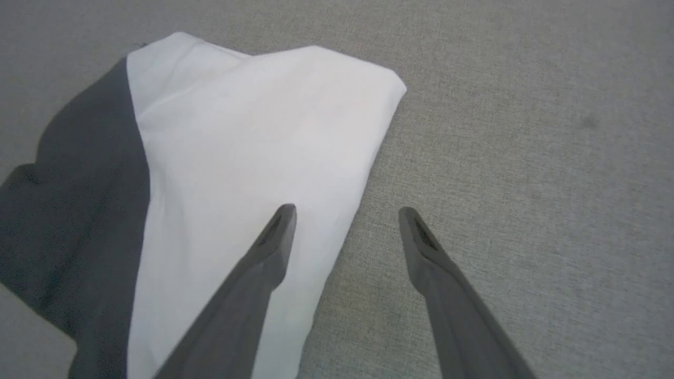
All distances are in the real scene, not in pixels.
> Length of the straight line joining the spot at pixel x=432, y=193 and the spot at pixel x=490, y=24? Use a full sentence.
The vector from the spot at pixel x=432, y=193 to the spot at pixel x=490, y=24 has a length of 14.5 centimetres.
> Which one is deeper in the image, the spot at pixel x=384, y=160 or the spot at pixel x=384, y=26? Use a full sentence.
Out of the spot at pixel x=384, y=26 and the spot at pixel x=384, y=160, the one further from the camera is the spot at pixel x=384, y=26.
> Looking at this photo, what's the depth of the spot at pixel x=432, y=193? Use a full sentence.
Looking through the camera, the spot at pixel x=432, y=193 is about 14.7 centimetres away.
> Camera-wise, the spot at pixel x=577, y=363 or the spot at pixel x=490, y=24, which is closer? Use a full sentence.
Out of the spot at pixel x=577, y=363 and the spot at pixel x=490, y=24, closest to the camera is the spot at pixel x=577, y=363.
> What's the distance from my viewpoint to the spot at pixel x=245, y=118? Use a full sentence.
The distance between the lens and the spot at pixel x=245, y=118 is 16.2 centimetres.
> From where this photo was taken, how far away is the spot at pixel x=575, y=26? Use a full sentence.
The estimated depth of the spot at pixel x=575, y=26 from the camera is 18.3 centimetres.
